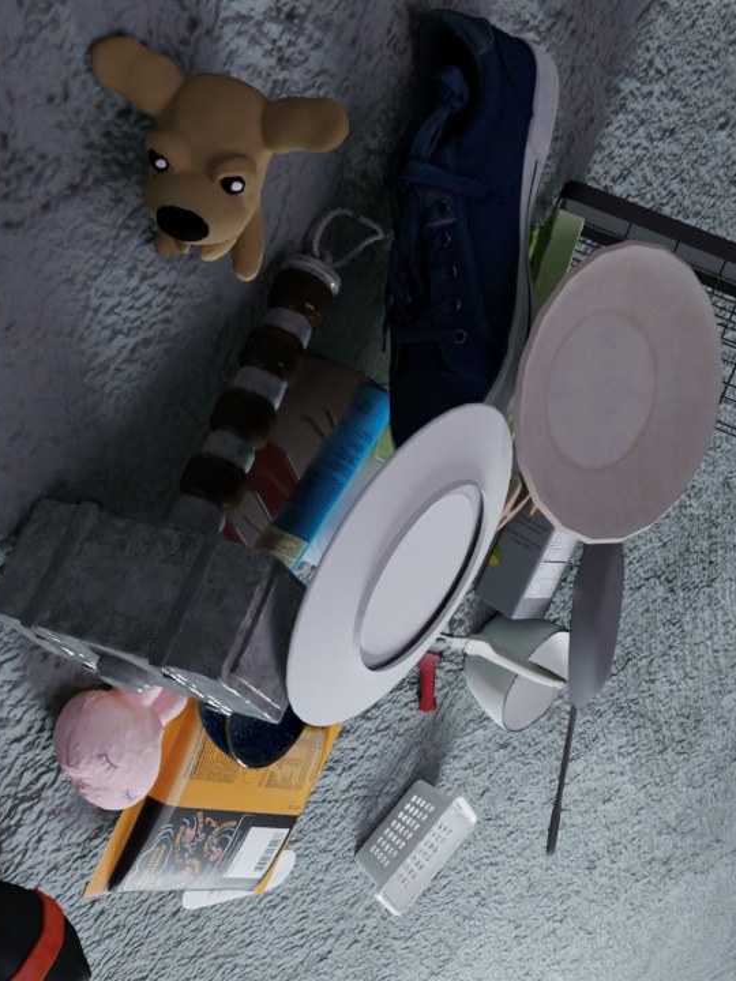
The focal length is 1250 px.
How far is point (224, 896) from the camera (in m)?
1.064
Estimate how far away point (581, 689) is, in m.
1.210
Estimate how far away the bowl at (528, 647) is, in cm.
121.7
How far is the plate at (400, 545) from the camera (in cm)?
71.6
